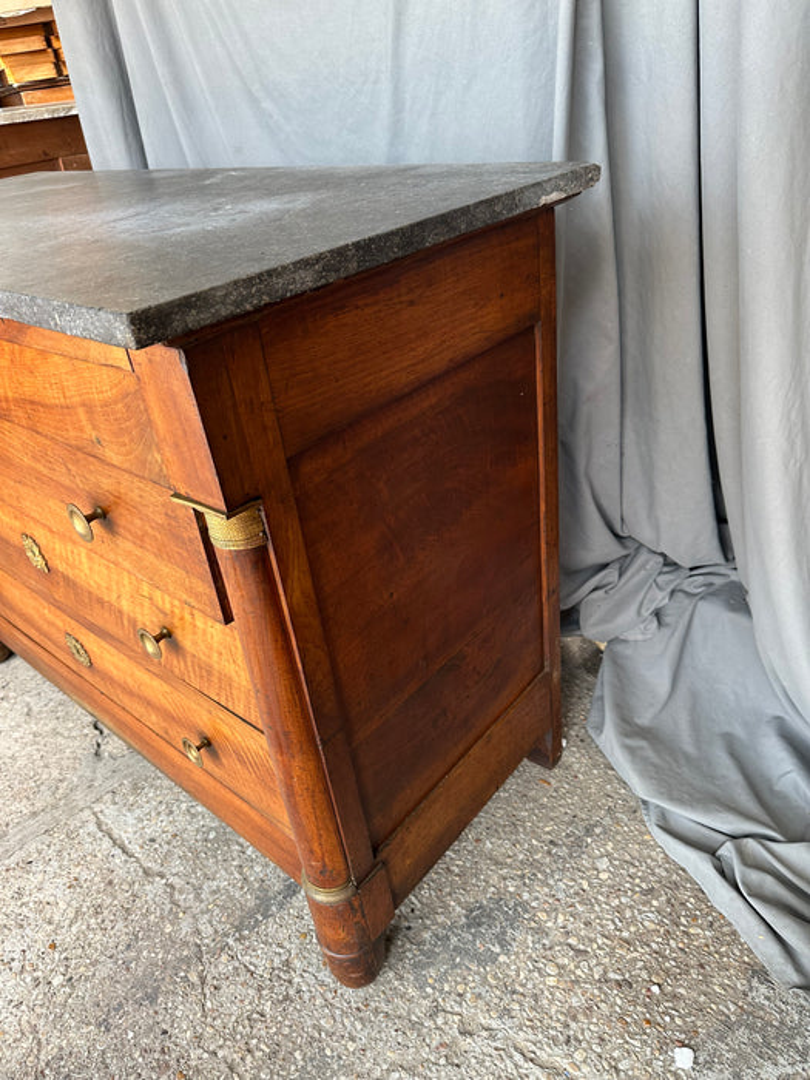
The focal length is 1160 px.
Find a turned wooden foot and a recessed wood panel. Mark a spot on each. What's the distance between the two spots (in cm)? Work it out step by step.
Turned wooden foot: pixel (358, 965), depth ~ 140.4 cm
Recessed wood panel: pixel (431, 571), depth ~ 134.4 cm
Gap across the image ~ 48.6 cm
Depth gap = 140.4 - 134.4 = 6.0 cm
Total distance = sqrt(gap across the image**2 + depth gap**2) = sqrt(48.6**2 + 6.0**2) = 49.0 cm
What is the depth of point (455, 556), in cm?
137.9
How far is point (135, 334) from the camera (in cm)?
94.9
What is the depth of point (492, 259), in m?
1.274
